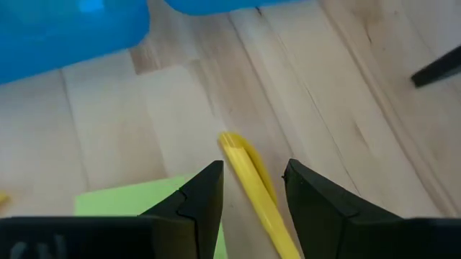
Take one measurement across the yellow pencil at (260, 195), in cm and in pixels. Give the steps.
Physical size ≈ 1.6 cm
Endpoints: (250, 201), (273, 189)
Size in pixels = √((273 - 250)² + (201 - 189)²) = 26 px
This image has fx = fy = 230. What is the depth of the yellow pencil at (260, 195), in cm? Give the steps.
Depth = focal length × physical size / size in pixels = 230 × 1.6 / 26 = 14.2 cm
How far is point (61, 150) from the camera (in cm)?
13.7
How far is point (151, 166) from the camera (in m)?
0.139
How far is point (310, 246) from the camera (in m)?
0.078
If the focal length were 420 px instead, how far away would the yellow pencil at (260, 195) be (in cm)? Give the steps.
Depth = focal length × physical size / size in pixels = 420 × 1.6 / 26 = 25.8 cm
